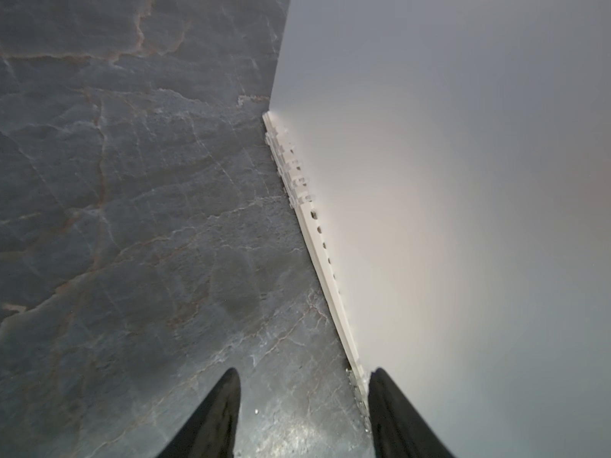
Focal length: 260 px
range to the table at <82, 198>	106 millimeters
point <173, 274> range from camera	119 millimeters
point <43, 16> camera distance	108 millimeters
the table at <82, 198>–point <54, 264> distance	26 millimeters
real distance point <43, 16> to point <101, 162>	60 millimeters
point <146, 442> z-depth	106 millimeters
